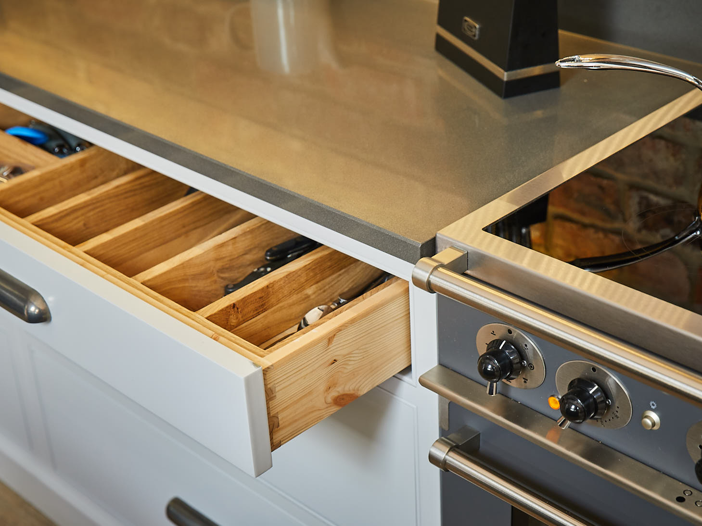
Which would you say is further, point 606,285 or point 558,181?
point 558,181

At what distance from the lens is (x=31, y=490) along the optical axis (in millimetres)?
1694

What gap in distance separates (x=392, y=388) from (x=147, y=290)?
0.31 meters

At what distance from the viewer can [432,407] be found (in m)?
0.91

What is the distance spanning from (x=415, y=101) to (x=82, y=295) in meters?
0.52

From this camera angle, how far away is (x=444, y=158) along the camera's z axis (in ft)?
3.18

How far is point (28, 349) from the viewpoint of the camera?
1381 millimetres

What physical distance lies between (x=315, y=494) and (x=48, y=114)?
2.27 feet

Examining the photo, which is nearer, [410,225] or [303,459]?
[410,225]

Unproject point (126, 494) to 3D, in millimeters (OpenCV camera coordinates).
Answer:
(-384, 397, 1383)

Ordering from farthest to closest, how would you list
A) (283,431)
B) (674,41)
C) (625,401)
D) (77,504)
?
(77,504) > (674,41) > (283,431) > (625,401)

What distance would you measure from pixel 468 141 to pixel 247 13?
678mm

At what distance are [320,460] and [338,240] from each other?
1.13 feet

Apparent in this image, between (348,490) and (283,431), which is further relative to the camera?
(348,490)

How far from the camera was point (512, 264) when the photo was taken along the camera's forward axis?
2.43 ft

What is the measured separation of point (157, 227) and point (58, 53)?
1.47ft

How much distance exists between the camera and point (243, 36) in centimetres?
140

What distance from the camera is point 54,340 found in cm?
101

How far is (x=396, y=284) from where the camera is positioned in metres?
0.89

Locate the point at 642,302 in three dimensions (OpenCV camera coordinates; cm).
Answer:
(24, 3, 68)

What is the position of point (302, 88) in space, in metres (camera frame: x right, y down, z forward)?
(-0.07, -0.26, 1.19)

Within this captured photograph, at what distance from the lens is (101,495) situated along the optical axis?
1456mm

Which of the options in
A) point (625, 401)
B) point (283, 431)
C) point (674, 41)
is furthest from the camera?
point (674, 41)
